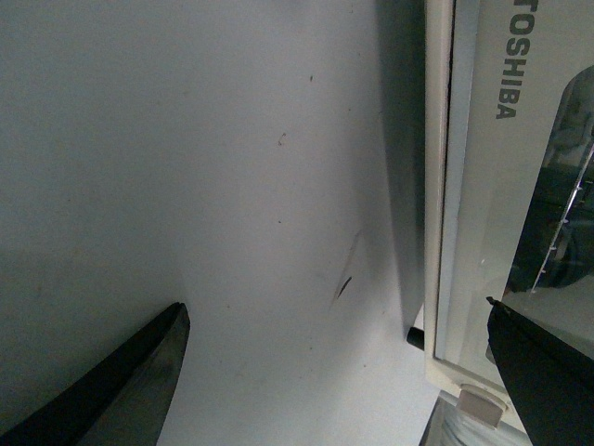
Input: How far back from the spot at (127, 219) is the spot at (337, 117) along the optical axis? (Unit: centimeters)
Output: Approximately 5.3 cm.
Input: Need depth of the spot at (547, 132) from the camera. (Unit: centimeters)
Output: The depth is 12.4 cm.
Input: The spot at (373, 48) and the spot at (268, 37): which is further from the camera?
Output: The spot at (373, 48), I'd say.
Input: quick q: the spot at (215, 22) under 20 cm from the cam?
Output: yes
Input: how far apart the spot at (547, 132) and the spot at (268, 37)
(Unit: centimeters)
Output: Estimated: 9.7 cm.
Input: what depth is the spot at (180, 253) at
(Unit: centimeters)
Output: Close to 9.3 cm.
